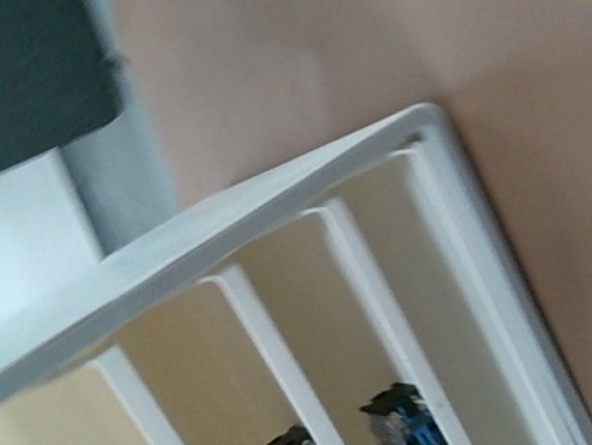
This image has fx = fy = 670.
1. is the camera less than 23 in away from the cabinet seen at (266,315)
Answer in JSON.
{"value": true}
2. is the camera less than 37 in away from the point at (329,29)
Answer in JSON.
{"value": true}
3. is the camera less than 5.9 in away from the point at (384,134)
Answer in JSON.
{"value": false}
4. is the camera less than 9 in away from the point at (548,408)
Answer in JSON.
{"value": false}
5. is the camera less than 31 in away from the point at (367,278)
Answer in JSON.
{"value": true}
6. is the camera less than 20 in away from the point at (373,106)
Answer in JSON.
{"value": true}
